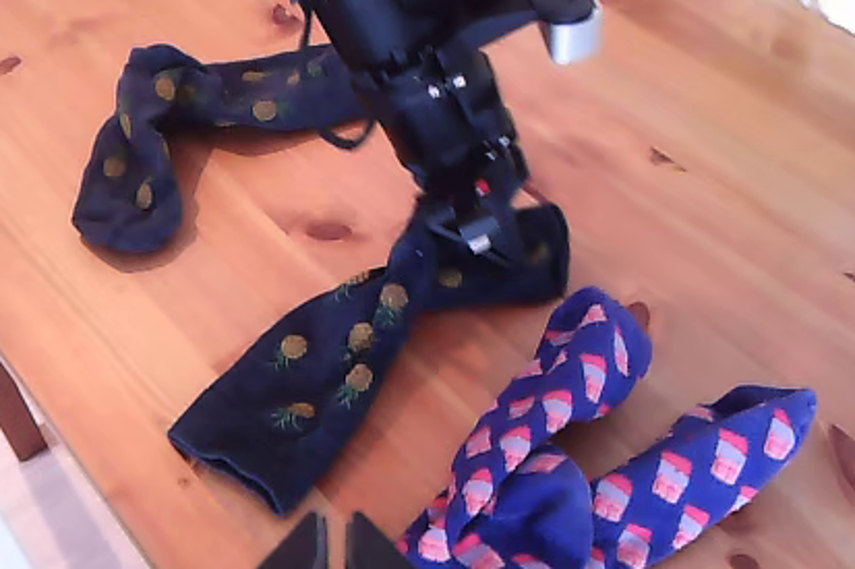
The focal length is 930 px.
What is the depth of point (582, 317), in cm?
47.7
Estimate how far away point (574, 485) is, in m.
0.404
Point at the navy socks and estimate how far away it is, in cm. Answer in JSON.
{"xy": [185, 116], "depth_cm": 61.6}
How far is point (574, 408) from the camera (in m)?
0.431
